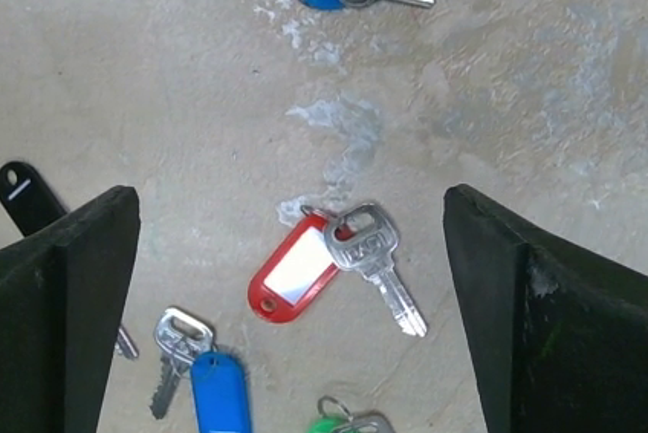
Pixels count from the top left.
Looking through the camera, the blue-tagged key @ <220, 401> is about 24.0cm away.
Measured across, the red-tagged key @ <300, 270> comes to 2.2cm.
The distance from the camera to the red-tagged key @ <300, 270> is 22.0cm.
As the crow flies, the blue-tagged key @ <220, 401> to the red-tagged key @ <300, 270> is 6.8cm.
